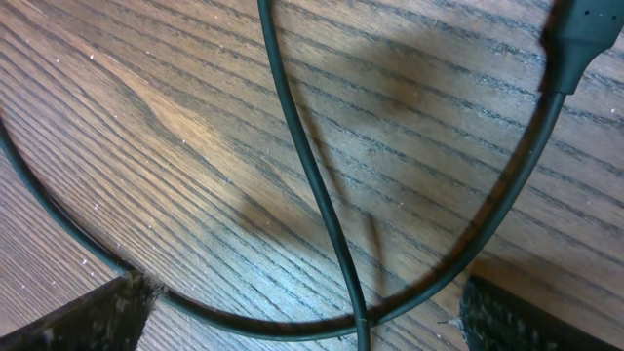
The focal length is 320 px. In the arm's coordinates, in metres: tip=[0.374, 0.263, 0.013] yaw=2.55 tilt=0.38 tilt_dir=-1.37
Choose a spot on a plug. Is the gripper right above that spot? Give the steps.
Plug: at (588, 25)
Spot straight below the gripper: (323, 263)
Offset right in the picture: about 0.065 m
Offset up in the picture: about 0.072 m
Picture right, in the arm's axes = (cos(yaw), sin(yaw)) = (cos(2.55), sin(2.55)) = (-0.830, 0.558)
Picture up, in the arm's axes = (-sin(yaw), cos(yaw)) = (-0.558, -0.830)
Move = offset right * picture right + offset up * picture up = 0.065 * (-0.830, 0.558) + 0.072 * (-0.558, -0.830) = (-0.094, -0.023) m
New position = tip + move = (0.374, 0.263) + (-0.094, -0.023) = (0.280, 0.240) m
Distance to move = sqrt((-0.094)^2 + (-0.023)^2) = 0.097 m
Lined up (within 0.02 m)? 0.097 >= 0.02, so no
